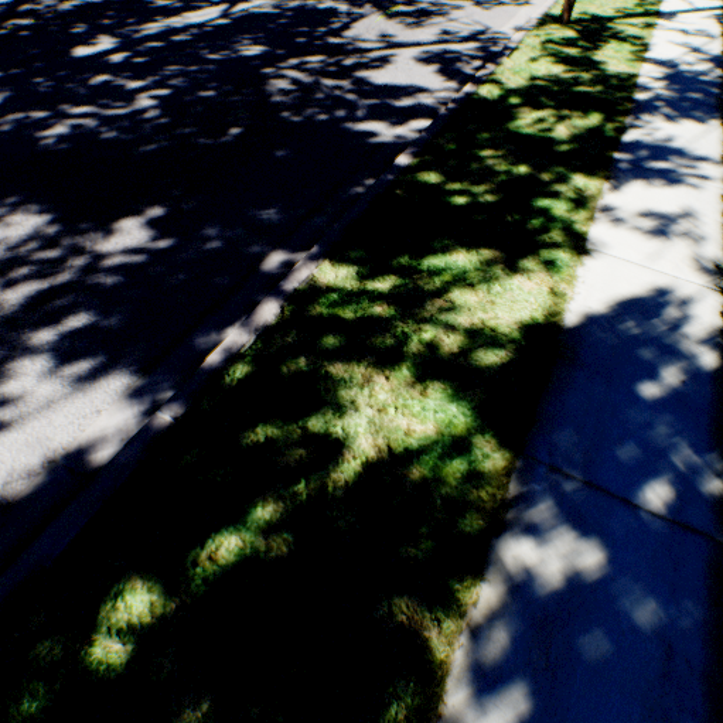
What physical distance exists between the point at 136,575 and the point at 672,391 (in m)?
3.43

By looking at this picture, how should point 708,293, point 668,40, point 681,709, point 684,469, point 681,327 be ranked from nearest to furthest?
point 681,709 < point 684,469 < point 681,327 < point 708,293 < point 668,40

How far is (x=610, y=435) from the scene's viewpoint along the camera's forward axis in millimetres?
2869

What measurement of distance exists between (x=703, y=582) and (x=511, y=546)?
99 centimetres

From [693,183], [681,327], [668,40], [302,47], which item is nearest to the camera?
[681,327]

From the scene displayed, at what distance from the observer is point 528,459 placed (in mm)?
2762

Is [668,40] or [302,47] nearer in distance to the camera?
[302,47]

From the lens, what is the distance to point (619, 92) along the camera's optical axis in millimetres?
5952

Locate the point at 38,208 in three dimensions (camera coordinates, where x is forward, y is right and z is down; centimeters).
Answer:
(420, -300, -144)

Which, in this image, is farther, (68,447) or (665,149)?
(665,149)

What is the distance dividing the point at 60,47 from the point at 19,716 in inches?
318

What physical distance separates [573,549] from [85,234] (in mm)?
4448

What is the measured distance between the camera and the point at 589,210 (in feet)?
14.0

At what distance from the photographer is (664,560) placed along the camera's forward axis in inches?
96.3

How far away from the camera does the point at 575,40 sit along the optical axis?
7.16 m

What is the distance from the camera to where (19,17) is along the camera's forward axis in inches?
278

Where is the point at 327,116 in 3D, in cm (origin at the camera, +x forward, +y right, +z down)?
(548, -42, -309)

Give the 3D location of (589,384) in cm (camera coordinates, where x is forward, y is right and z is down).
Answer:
(309, 157, 15)

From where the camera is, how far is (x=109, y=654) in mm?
2170

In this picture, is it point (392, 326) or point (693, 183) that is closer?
point (392, 326)

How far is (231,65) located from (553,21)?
232 inches

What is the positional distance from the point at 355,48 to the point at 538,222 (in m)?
4.90

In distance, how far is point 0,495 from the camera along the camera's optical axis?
2685 mm
